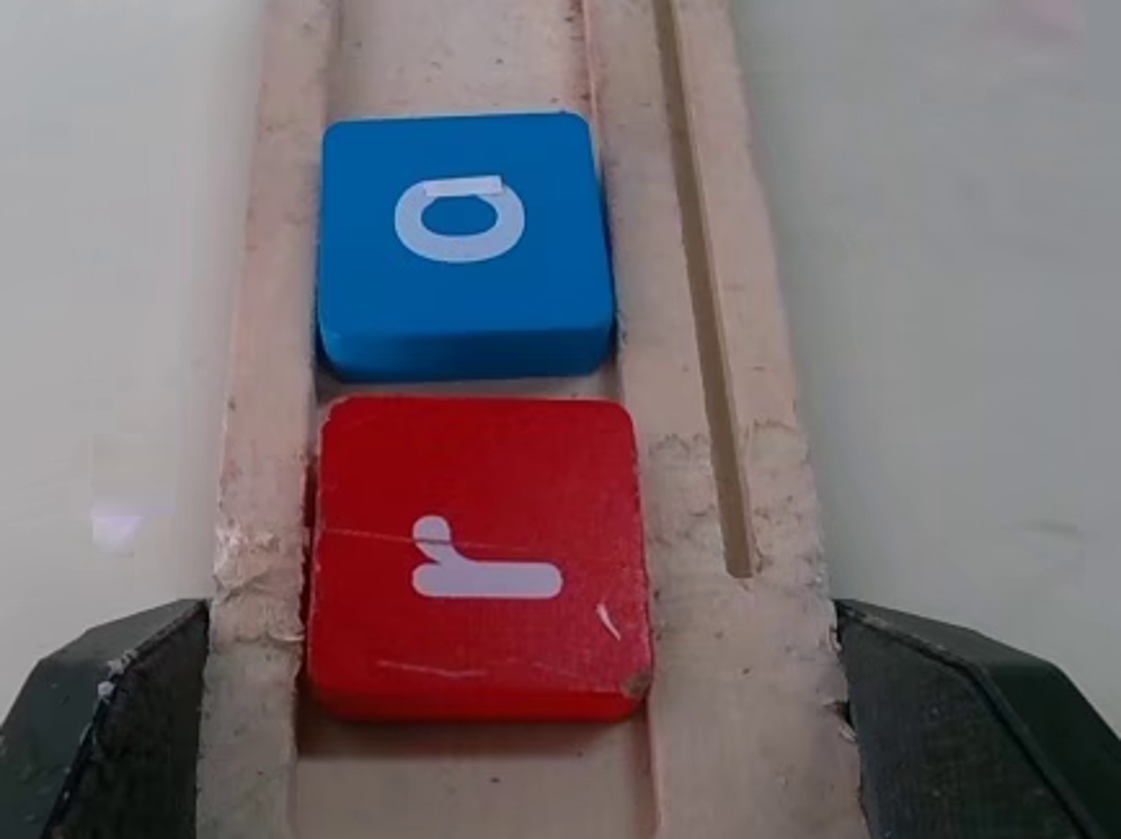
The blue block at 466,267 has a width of 3.1cm.
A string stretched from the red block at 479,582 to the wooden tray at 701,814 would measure 2.9cm.
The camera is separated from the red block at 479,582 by 9.4cm.
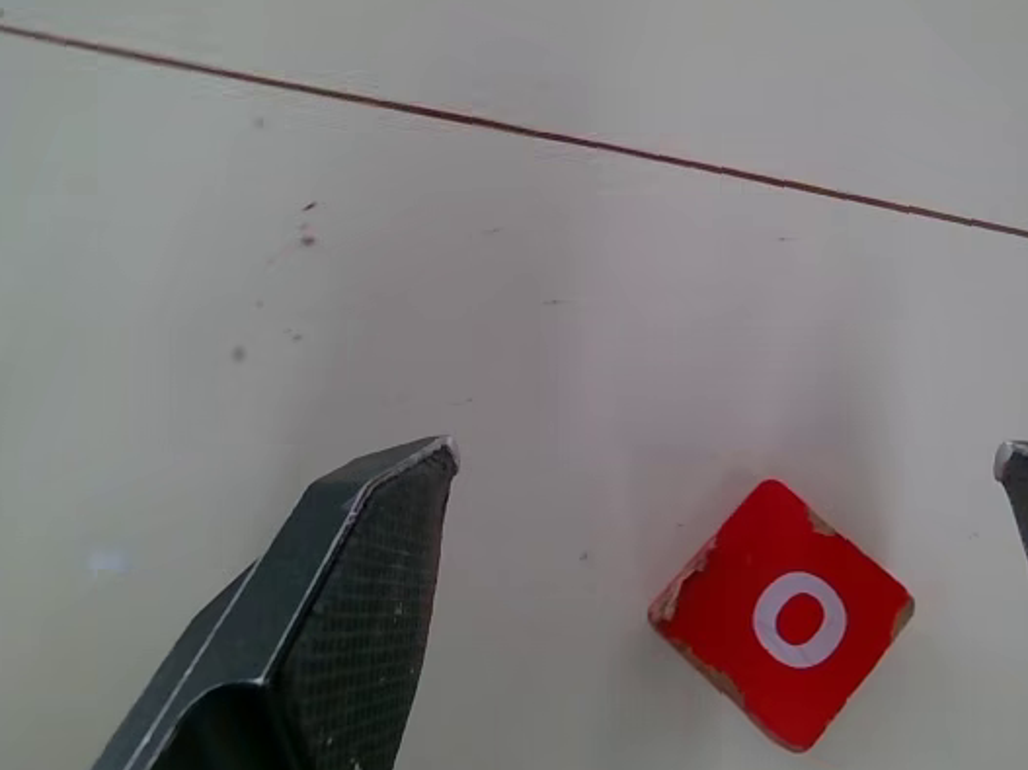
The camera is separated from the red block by 12.1cm.
